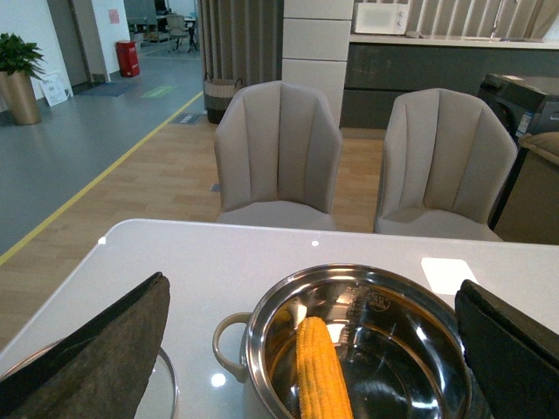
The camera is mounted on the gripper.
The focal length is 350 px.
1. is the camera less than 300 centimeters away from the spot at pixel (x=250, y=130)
Yes
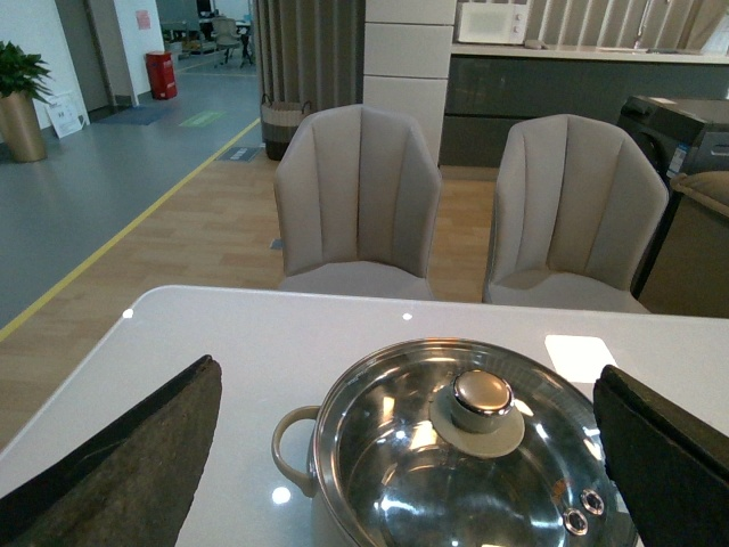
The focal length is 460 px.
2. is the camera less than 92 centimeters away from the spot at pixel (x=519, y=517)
Yes
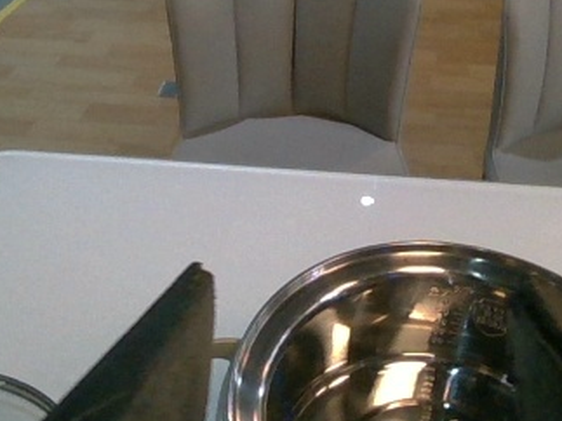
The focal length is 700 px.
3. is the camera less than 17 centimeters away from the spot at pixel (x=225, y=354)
No
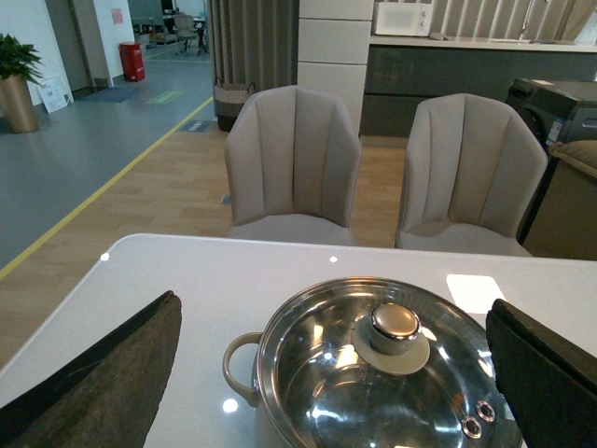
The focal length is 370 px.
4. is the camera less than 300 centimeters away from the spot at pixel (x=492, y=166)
Yes
